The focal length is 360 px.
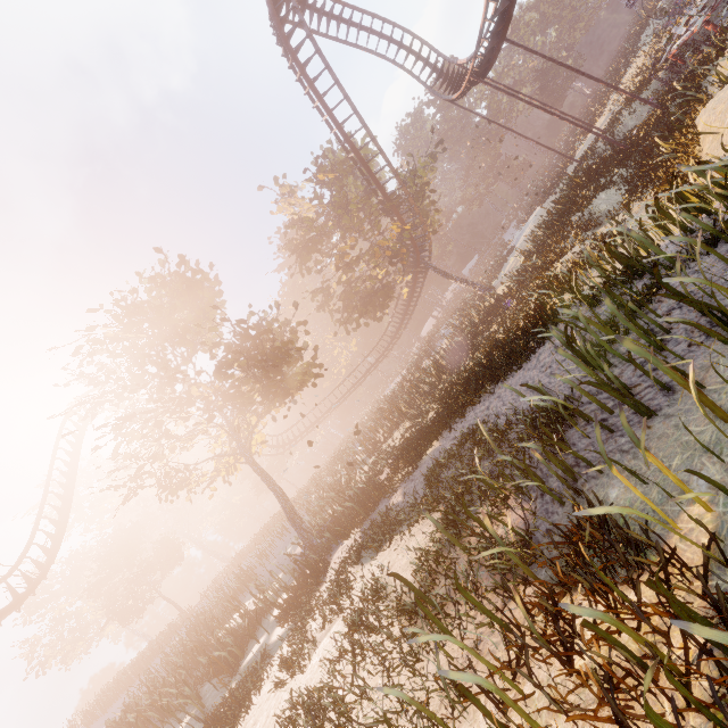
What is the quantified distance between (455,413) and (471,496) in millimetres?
5360

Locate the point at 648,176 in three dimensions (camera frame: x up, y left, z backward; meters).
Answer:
(8.02, -12.21, -15.60)

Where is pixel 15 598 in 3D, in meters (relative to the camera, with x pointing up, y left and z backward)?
(-12.07, 17.91, -18.70)

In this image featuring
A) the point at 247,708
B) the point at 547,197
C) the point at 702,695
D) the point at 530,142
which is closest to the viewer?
the point at 702,695

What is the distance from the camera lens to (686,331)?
465 centimetres

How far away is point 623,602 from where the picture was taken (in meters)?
2.92

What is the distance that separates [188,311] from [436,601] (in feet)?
61.8

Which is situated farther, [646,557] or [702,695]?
[646,557]

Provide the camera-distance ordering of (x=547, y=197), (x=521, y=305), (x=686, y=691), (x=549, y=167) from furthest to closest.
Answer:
(x=549, y=167)
(x=547, y=197)
(x=521, y=305)
(x=686, y=691)

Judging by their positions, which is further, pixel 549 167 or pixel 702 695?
pixel 549 167

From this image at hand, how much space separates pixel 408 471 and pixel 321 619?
5.41 metres

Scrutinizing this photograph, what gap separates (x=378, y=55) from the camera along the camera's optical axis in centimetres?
2920

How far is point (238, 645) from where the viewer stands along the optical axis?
1329 centimetres

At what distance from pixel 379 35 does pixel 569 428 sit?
3548 centimetres

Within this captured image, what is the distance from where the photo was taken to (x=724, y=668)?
2049mm

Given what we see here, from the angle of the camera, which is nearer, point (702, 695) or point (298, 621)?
point (702, 695)

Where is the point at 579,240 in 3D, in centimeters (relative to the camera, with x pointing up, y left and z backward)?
(497, -867, -1465)

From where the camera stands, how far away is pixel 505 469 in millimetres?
6527

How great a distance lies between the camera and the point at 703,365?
3.98 metres

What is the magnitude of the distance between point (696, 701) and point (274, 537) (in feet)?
99.8

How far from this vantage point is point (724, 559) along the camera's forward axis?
2406mm

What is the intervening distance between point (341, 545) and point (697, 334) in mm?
12194

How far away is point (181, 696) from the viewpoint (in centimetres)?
1368
